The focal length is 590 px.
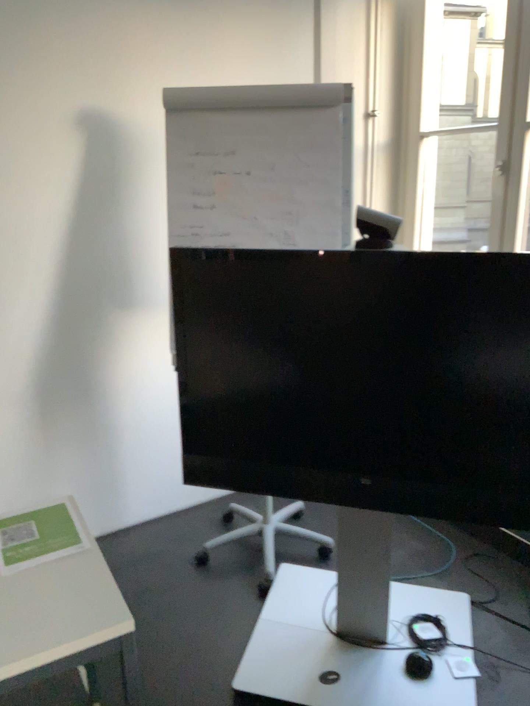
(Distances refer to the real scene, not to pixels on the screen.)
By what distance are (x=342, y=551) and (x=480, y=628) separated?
62cm

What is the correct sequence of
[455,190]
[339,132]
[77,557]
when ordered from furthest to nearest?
[455,190] > [339,132] > [77,557]

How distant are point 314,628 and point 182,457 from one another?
0.78 m

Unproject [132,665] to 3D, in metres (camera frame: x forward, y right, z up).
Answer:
(1.33, -0.30, -0.72)

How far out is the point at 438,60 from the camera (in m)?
3.22

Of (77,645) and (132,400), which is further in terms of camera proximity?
(132,400)

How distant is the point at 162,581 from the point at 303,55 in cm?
245

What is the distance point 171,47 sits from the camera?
247 cm

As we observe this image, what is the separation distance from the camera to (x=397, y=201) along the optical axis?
10.5ft

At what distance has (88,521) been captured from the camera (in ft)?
9.16

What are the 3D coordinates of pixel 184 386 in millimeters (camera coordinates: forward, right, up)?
(2020, -269, -139)

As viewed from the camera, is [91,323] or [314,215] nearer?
[314,215]

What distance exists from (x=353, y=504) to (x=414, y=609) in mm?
611

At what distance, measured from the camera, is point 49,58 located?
88.2 inches

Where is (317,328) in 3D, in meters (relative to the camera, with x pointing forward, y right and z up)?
(1.83, 0.17, 0.05)

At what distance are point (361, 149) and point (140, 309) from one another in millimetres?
1406

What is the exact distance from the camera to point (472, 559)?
2.55m

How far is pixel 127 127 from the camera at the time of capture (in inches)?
96.8

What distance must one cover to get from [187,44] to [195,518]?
7.06 feet

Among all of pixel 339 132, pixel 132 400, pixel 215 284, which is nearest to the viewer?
pixel 215 284

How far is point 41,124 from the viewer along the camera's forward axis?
228 centimetres

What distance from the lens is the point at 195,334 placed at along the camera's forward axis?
76.6 inches

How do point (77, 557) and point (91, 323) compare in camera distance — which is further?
point (91, 323)
